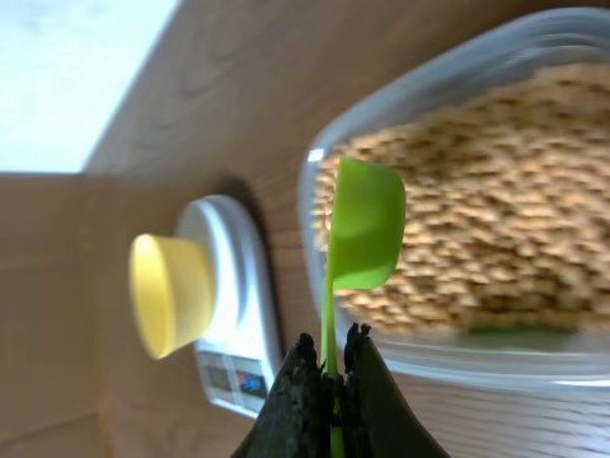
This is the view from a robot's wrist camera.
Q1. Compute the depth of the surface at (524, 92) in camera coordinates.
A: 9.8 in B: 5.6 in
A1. B

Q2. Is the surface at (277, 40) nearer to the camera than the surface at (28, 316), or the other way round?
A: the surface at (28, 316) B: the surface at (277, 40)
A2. B

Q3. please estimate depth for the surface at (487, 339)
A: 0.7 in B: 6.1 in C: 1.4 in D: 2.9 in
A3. B

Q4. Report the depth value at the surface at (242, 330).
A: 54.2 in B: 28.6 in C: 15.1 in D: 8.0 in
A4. C

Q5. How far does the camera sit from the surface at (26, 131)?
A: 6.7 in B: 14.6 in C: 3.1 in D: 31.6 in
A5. D

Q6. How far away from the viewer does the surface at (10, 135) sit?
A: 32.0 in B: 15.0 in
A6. A

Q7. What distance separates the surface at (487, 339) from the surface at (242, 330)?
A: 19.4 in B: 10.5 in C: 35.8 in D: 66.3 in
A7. B

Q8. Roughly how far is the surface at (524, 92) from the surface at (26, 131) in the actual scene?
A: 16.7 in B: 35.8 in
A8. B

